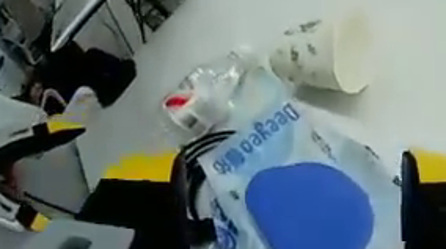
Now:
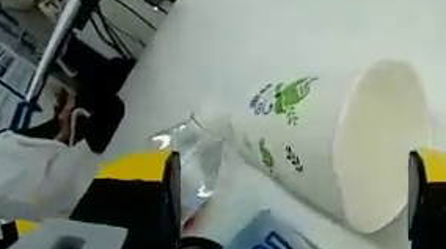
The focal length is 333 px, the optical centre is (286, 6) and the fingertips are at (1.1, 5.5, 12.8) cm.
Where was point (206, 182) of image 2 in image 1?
[236, 94]
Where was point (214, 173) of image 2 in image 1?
[241, 89]
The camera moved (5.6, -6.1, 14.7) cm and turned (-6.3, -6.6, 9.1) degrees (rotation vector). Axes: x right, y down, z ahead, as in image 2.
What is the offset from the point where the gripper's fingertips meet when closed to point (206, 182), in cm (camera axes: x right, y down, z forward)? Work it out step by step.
Match in image 1: (236, 94)
Lens distortion: too large to triangulate
Estimated depth ≈ 20.1 cm
Right of the camera ≈ -5.5 cm
Down from the camera ≈ 12.2 cm
From the fingertips = (right, down, depth) - fingertips = (-5.5, 12.2, 20.1) - (1.1, 5.5, 12.8) = (-6.6, 6.7, 7.3) cm
If I closed now, would that point be between the fingertips? no
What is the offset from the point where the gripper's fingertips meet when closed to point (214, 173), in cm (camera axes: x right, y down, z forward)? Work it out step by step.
Match in image 1: (241, 89)
Lens distortion: too large to triangulate
Estimated depth ≈ 21.3 cm
Right of the camera ≈ -5.2 cm
Down from the camera ≈ 12.0 cm
From the fingertips = (right, down, depth) - fingertips = (-5.2, 12.0, 21.3) - (1.1, 5.5, 12.8) = (-6.3, 6.5, 8.5) cm
If I closed now, would that point be between the fingertips? no
